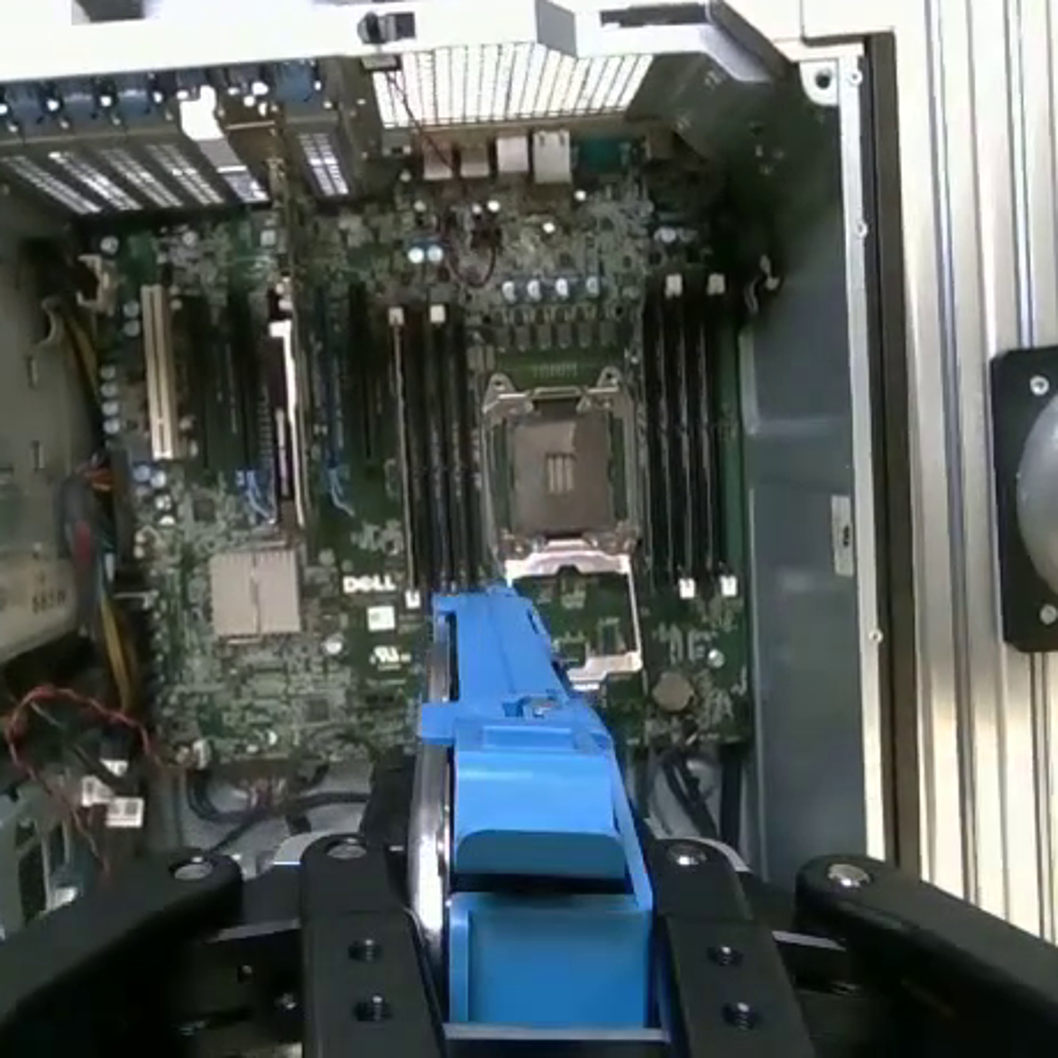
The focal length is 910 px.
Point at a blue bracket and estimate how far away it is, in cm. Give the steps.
Location: (542, 810)
Endpoints: (452, 819), (629, 800)
Size in pixels = √((629 − 452)² + (819 − 800)²) = 178 px
Actual size ≈ 1.9 cm
Distance = focal length × actual size ÷ size in pixels = 910 × 1.9 ÷ 178 = 9.7 cm
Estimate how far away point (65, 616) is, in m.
0.429
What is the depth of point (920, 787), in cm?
31.4
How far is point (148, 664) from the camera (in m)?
0.466
